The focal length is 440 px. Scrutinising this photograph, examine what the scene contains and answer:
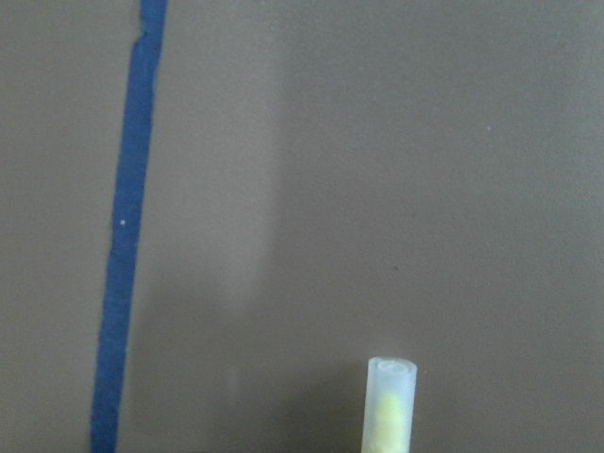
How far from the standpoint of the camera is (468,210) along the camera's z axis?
0.485 feet

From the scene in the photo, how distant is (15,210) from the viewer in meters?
0.150

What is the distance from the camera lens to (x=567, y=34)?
5.69 inches

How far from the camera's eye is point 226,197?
5.87 inches

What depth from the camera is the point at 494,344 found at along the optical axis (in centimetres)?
15.0

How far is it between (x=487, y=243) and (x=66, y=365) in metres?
0.152

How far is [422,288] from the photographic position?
15.0 centimetres

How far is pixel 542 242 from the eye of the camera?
148 mm

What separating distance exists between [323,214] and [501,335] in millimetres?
74

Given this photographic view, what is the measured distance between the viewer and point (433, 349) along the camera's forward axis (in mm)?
151

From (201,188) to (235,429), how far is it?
0.085 metres

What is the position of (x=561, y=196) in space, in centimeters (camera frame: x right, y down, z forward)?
(8.7, -1.0, 14.7)

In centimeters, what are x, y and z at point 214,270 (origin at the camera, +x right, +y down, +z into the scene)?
(-3.0, 1.6, 15.0)

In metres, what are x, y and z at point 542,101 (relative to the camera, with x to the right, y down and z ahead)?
(0.080, -0.041, 0.146)

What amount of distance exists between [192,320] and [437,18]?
0.131 m

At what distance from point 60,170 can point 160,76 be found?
0.154 feet

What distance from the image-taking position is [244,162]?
0.148 meters
